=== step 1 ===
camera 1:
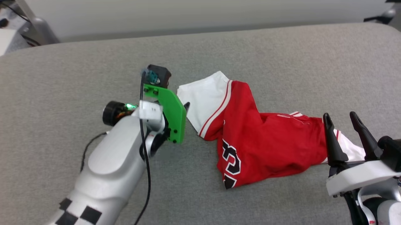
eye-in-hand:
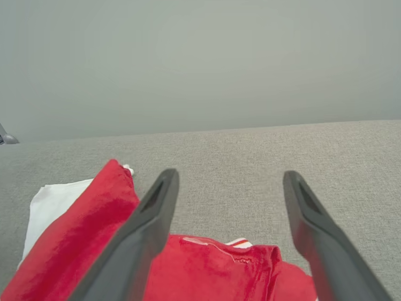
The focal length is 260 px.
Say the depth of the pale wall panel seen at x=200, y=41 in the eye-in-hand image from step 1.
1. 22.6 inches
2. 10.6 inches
1
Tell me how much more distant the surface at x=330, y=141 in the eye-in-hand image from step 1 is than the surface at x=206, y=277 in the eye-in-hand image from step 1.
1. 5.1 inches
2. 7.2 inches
2
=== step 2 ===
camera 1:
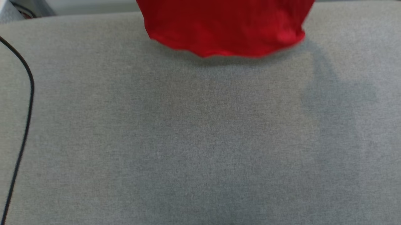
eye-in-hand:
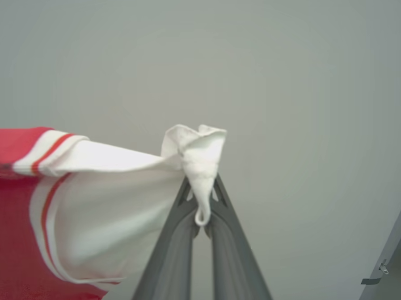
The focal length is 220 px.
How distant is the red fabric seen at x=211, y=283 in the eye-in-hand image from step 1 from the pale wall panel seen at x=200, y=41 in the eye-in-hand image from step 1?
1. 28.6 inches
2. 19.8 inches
2
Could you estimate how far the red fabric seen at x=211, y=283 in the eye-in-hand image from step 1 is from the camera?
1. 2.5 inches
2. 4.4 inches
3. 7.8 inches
3
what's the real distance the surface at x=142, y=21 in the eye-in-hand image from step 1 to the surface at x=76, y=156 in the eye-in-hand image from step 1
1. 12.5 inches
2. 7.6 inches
1
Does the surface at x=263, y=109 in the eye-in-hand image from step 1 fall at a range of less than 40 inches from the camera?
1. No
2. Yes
2
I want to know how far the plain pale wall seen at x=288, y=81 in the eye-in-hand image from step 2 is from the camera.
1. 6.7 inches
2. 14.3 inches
2
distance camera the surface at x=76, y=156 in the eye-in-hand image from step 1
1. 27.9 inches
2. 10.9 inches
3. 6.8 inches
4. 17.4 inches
4
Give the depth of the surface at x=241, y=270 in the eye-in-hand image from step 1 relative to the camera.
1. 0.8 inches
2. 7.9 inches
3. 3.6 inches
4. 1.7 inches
2
